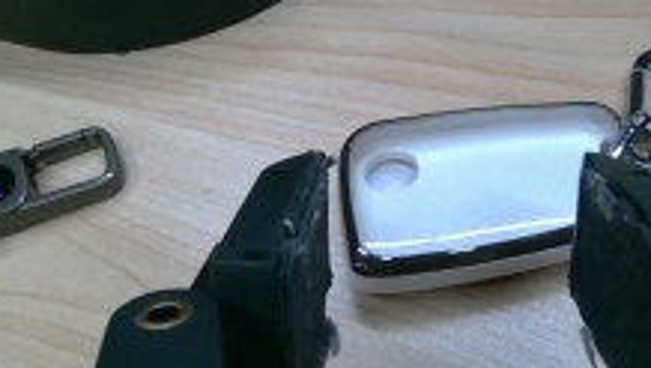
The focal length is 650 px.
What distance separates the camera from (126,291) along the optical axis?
0.15 meters

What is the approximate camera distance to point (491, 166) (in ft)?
0.47

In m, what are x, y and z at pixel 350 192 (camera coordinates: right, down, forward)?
(0.006, 0.002, 0.144)

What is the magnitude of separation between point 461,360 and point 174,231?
0.07m

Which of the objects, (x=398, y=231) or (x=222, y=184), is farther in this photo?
(x=222, y=184)

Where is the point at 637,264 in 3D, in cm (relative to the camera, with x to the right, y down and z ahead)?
(3.9, 1.0, 7.7)

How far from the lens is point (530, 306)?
137mm

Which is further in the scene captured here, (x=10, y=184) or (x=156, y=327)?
(x=10, y=184)

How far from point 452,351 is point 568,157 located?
5.1 cm

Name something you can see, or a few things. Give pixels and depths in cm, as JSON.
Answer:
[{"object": "white fob", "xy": [470, 189], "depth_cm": 14.0}]

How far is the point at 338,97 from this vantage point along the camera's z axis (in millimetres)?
180

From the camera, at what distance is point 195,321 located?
70 millimetres

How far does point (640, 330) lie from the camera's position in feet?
0.25

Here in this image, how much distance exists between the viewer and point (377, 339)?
13.9cm

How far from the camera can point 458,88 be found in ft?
0.58

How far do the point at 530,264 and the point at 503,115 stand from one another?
0.121 feet

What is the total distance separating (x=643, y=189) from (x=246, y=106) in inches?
4.74

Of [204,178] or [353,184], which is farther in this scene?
[204,178]
